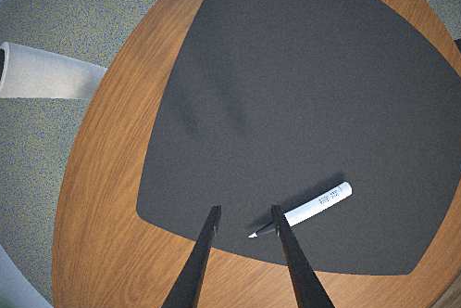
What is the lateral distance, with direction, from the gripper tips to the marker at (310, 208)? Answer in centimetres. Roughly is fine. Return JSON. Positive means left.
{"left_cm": -5}
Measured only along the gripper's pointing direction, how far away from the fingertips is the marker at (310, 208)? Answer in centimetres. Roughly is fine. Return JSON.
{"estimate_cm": 3}
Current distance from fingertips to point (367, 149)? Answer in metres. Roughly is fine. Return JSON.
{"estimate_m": 0.12}
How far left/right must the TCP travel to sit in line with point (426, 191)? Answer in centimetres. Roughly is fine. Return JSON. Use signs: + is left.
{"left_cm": -22}
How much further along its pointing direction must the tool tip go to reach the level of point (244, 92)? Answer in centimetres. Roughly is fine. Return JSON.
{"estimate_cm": 4}
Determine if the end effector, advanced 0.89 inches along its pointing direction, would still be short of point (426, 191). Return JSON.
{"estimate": true}
